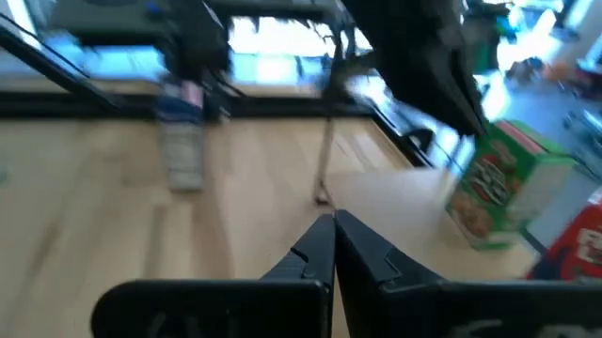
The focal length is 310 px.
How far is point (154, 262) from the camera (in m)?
0.312
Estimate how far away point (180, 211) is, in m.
0.372
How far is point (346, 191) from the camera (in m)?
0.376
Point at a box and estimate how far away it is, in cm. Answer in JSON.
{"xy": [519, 169], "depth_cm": 26.9}
